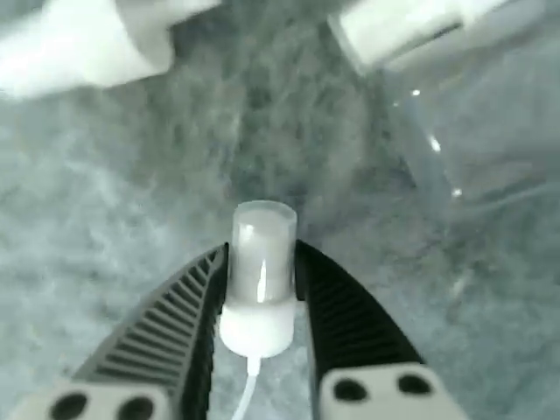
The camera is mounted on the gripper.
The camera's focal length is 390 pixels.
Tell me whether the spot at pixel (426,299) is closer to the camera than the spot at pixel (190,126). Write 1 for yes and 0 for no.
0
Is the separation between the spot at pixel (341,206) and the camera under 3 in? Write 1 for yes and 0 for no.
0
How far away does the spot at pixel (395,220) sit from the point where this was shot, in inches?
4.9 in.
